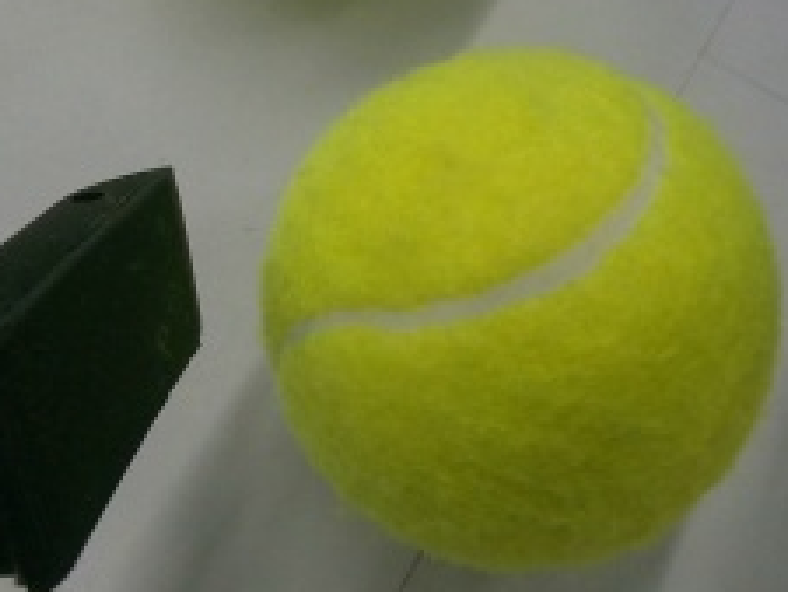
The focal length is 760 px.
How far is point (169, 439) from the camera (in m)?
0.122
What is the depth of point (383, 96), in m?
0.090
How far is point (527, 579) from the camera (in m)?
0.123
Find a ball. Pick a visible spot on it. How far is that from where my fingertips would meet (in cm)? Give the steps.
Where the fingertips would meet: at (519, 236), depth ≈ 10.8 cm
Ball: at (523, 310), depth ≈ 7.2 cm
Ahead = object depth − fingertip depth = 7.2 − 10.8 = -3.6 cm
Right of the fingertips ≈ -0.1 cm
Down from the fingertips ≈ 0.8 cm
Straight-line distance = √(ahead² + right² + down²) = √((-3.6)² + (-0.1)² + 0.8²) = 3.7 cm
